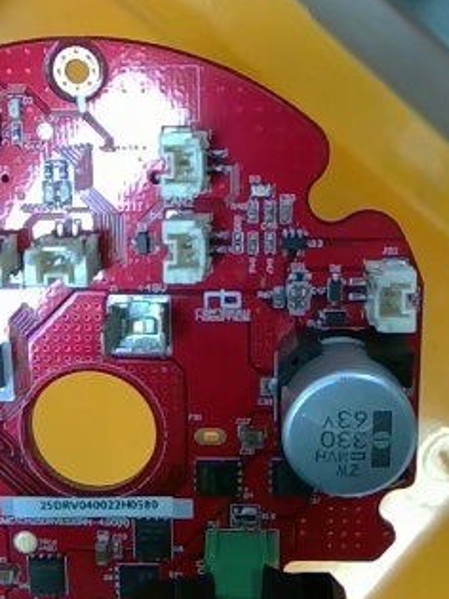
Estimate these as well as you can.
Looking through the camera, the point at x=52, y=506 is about 4.6 inches away.
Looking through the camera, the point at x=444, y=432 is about 10.0 inches away.
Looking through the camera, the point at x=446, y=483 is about 10.2 inches away.
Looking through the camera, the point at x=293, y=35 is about 5.9 inches away.
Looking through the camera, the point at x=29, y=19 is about 8.1 inches away.
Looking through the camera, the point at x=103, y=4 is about 8.1 inches away.
